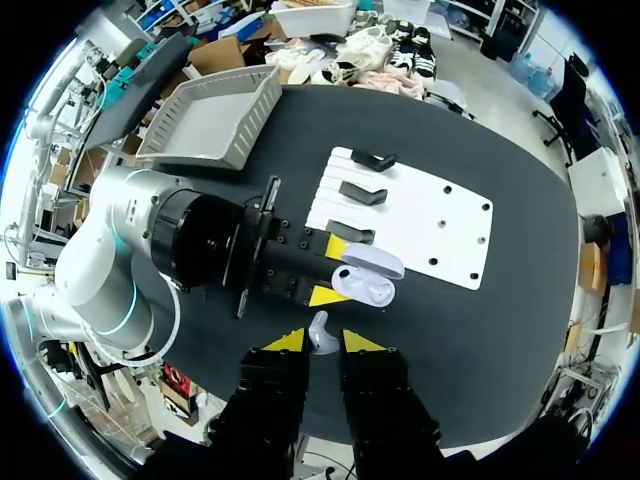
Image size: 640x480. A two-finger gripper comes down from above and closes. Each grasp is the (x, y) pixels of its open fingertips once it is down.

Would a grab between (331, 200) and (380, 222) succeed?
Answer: No

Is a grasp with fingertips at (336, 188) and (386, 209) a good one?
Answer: Yes

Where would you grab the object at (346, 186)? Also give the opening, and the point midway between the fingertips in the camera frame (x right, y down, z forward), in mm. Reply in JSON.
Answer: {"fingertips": [[358, 210], [365, 185]], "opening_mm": 41, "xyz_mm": [56, -79, 303]}

